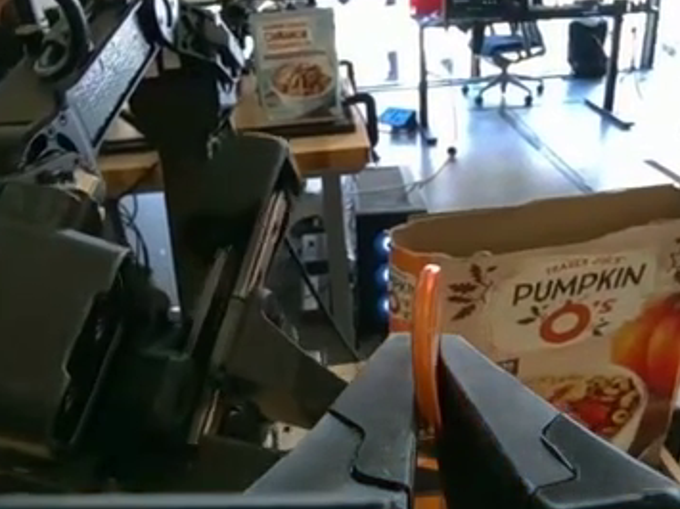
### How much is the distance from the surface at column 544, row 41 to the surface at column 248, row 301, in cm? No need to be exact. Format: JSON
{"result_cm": 562}

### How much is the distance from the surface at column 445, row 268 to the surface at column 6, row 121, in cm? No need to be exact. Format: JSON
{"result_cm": 26}

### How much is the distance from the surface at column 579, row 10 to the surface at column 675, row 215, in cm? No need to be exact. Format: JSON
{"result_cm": 482}

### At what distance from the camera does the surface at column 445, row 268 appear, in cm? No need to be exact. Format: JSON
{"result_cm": 41}

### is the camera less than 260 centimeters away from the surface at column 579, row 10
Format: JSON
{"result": false}

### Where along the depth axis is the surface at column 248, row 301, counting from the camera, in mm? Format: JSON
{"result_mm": 204}

